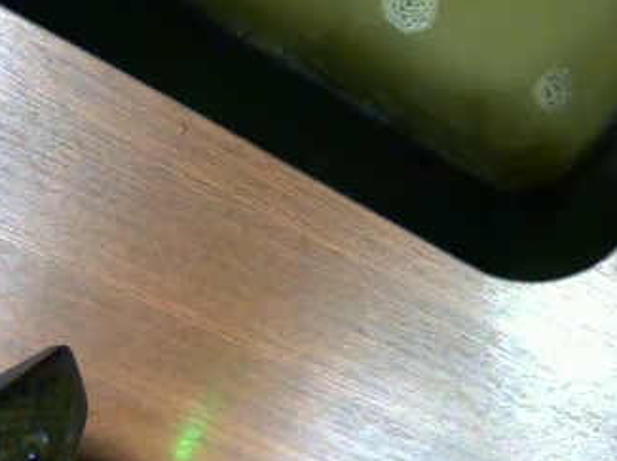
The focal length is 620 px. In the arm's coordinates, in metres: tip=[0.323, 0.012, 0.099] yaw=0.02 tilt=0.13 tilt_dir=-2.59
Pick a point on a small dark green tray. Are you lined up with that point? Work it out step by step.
Small dark green tray: pixel (352, 148)
Spot straight below the gripper: (429, 98)
Error right in the image ≈ -0.020 m
Error up in the image ≈ -0.009 m
Image right, in the arm's axes = (cos(yaw), sin(yaw)) = (cos(0.02), sin(0.02)) = (1.000, 0.020)
Image up, in the arm's axes = (-sin(yaw), cos(yaw)) = (-0.020, 1.000)
Move = error right × image right + error up × image up = -0.020 × (1.000, 0.020) + (-0.009) × (-0.020, 1.000) = (-0.020, -0.009) m
Target = tip + move = (0.323, 0.012) + (-0.020, -0.009) = (0.303, 0.003) m
Distance to move = √((-0.020)² + (-0.009)²) = 0.022 m
Lined up (within 0.02 m)? 0.022 ≥ 0.02, so no
